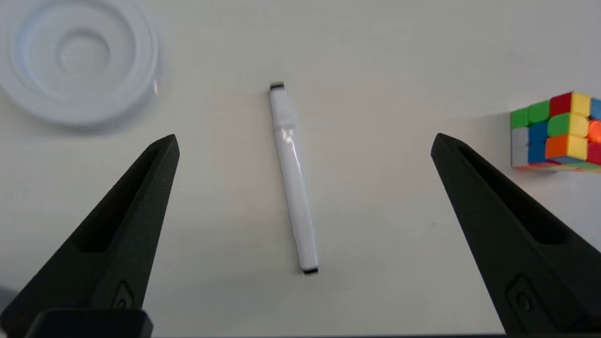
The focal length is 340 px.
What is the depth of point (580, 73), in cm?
34.8
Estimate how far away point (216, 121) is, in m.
0.274
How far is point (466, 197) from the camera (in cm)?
9.9
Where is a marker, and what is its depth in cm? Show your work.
Pixel: (285, 115)
Endpoints: (279, 81), (307, 273)
Span in pixels = √((307 - 279)² + (273 - 81)²) = 194 px
Actual span ≈ 15.6 cm
Distance = focal length · actual span / span in pixels = 340 · 15.6 / 194 = 27.3 cm
